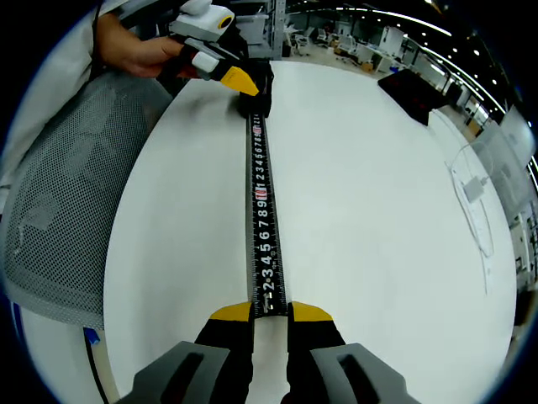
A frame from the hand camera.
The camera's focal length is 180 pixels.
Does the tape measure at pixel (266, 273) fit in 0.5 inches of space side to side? no
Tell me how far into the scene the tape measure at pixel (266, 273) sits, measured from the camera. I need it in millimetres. It's roughly 130 millimetres from the lens.
